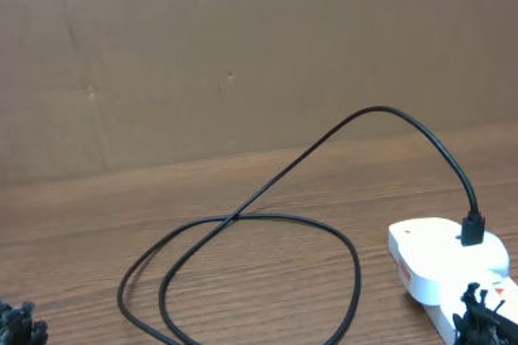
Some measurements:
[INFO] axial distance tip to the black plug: 18.4 cm.
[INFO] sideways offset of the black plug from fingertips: 15.2 cm to the right.
